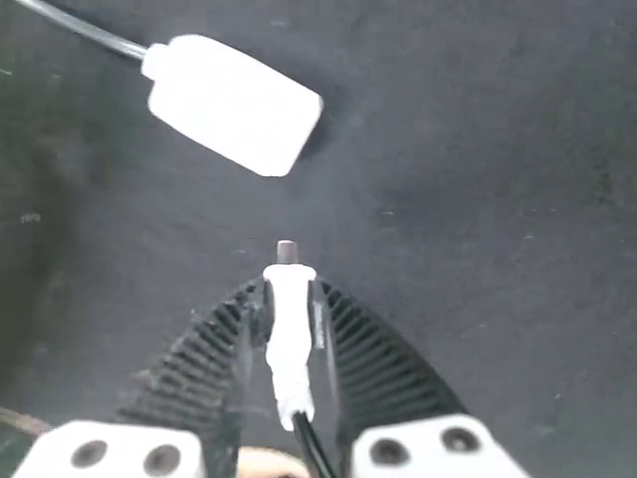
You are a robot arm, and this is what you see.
How much distance separates the camera from the surface at column 58, row 97? In cm, please. Format: JSON -> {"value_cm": 16.9}
Is the surface at column 164, row 392 further away from the camera than the surface at column 383, row 100? Format: JSON -> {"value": false}
What's the camera depth reading for the surface at column 148, row 15? In cm, please. Format: JSON -> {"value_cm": 15.5}
How far off is the surface at column 211, row 50 from whoever took this picture? In cm, please. Format: JSON -> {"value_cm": 14.8}
How much distance separates the camera from the surface at column 51, row 56? In cm, please. Format: JSON -> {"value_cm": 16.3}
